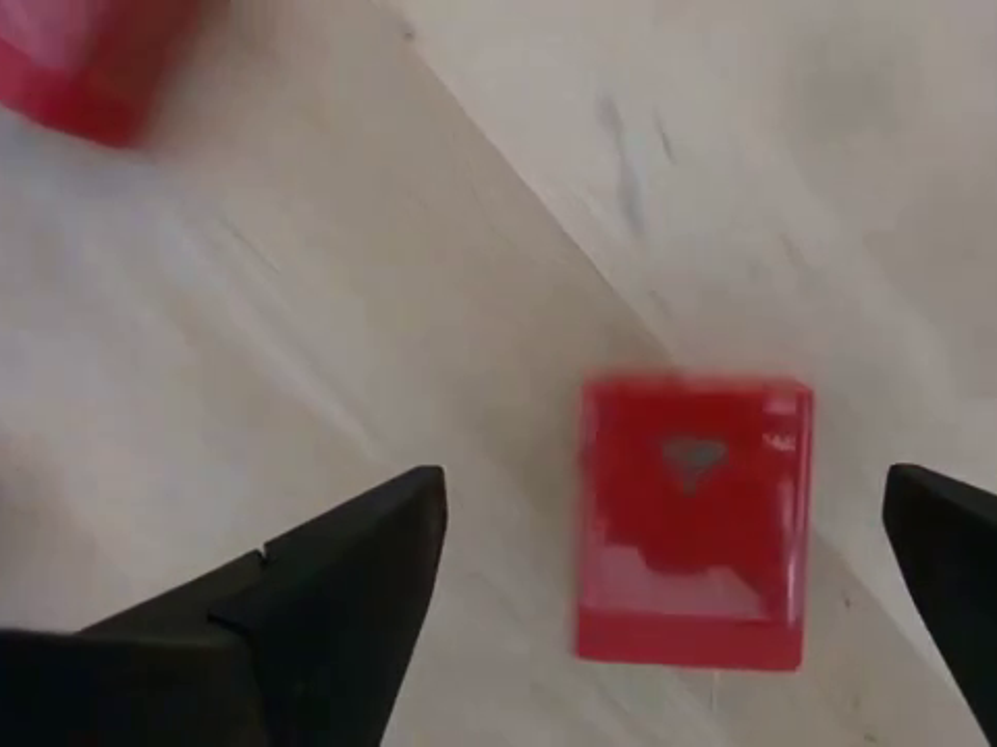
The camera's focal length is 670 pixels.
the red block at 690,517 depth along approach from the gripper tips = 1.6 cm
